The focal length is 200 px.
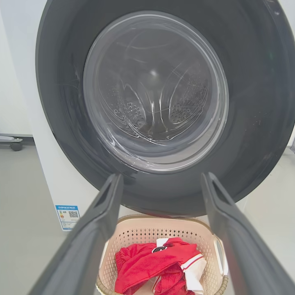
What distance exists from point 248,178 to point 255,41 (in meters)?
0.185

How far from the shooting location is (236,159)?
0.298 m

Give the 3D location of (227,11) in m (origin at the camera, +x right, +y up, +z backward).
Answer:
(0.096, 0.165, -0.239)

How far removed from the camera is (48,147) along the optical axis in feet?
1.425

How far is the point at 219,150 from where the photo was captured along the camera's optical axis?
31.0 cm

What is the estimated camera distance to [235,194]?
0.310m

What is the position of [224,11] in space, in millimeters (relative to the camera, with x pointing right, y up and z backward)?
(93, 165, -242)

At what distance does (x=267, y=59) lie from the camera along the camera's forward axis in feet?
0.786

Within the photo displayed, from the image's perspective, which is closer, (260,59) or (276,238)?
(260,59)

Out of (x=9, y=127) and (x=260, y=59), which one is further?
(x=9, y=127)

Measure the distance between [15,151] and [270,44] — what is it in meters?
0.997

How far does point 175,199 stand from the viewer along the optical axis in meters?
0.362

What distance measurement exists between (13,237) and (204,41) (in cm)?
65.8

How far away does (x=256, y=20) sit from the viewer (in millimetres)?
228

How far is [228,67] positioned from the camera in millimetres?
270

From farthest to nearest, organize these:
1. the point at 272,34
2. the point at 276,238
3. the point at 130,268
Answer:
the point at 276,238, the point at 130,268, the point at 272,34

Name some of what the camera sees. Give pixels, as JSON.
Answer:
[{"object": "basket", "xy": [207, 238]}]
